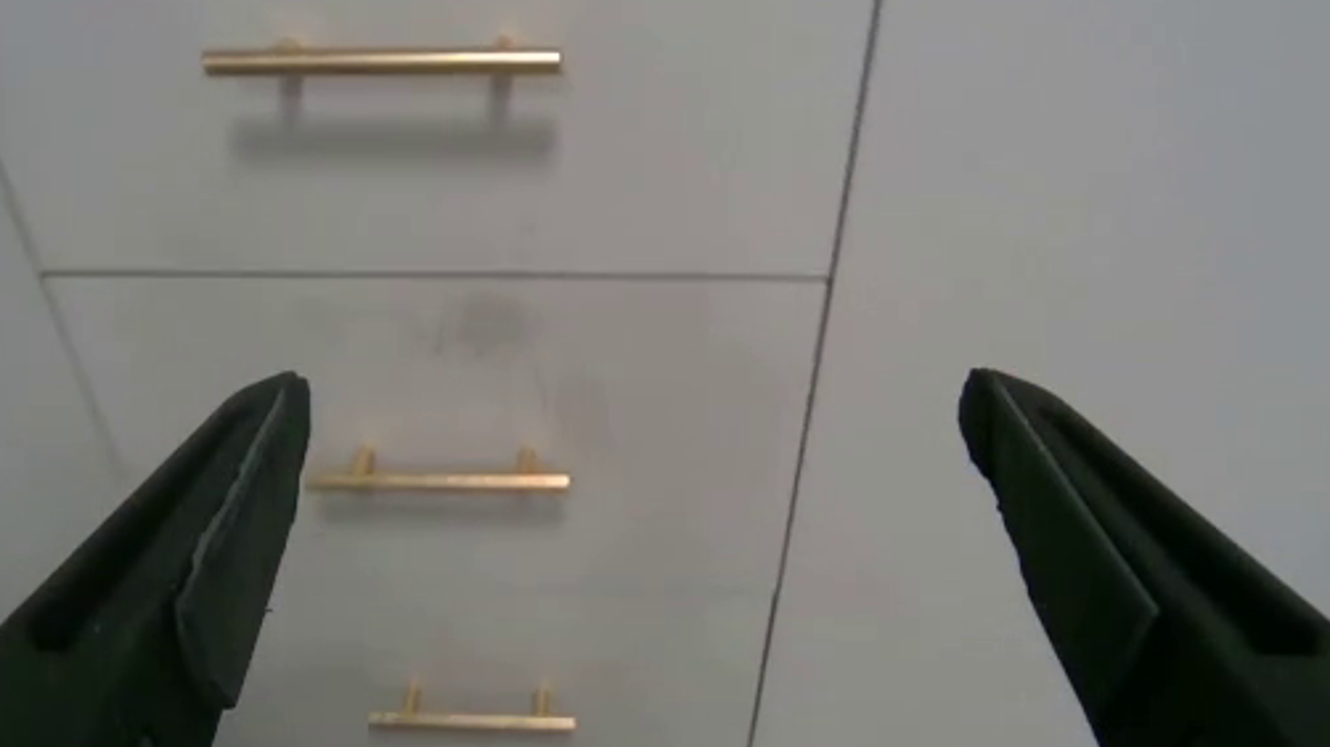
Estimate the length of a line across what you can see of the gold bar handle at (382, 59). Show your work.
Real size ≈ 15.3 cm
Opposite edges: (202, 59), (560, 59)
Apparent size = 560 − 202 = 358 px
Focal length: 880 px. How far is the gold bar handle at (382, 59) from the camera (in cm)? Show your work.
Distance = focal length × real size / apparent size = 880 × 15.3 / 358 = 37.6 cm
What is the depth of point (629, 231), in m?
0.44
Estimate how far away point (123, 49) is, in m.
0.38
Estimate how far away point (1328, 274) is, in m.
0.47
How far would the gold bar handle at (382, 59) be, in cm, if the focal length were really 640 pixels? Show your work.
Distance = focal length × real size / apparent size = 640 × 15.3 / 358 = 27.4 cm
